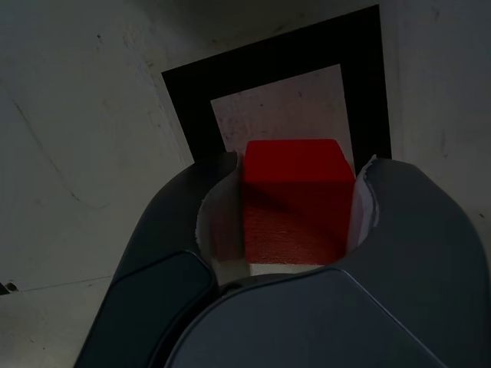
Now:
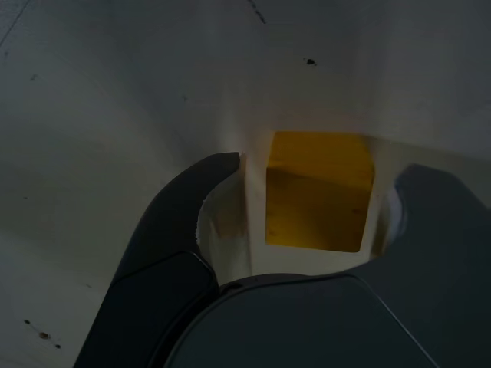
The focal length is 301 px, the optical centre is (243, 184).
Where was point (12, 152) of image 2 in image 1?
[48, 327]
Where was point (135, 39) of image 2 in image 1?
hidden
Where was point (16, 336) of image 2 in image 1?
out of view
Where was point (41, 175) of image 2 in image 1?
[65, 344]
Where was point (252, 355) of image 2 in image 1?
on the gripper
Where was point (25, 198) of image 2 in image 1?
[39, 350]
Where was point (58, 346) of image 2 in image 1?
out of view
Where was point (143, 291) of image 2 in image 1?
on the gripper
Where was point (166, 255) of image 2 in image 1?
on the gripper
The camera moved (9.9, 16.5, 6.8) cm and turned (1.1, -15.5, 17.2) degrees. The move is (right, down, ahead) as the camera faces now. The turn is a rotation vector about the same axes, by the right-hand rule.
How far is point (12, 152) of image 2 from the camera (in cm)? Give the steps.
Same point in image 1: (48, 327)
Lens distortion: small
With the camera's turn undone = (48, 327) rotated by (-1.1, 15.5, -17.2) degrees = (191, 354)
Parallax in y = 354 - 152 = 202 px
Pixels from centre = 354 - 184 = 170 px
Depth = (focal length * move down - pixels from centre * move ahead) / parallax = (301 * 16.5 - 170 * 6.8) / 202 = (4966.5 - 1156) / 202 = 3810.5 / 202 = 18.9 cm
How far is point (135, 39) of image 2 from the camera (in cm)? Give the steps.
Same point in image 1: hidden, so can't triangulate
Estimated depth ≈ 14.0 cm
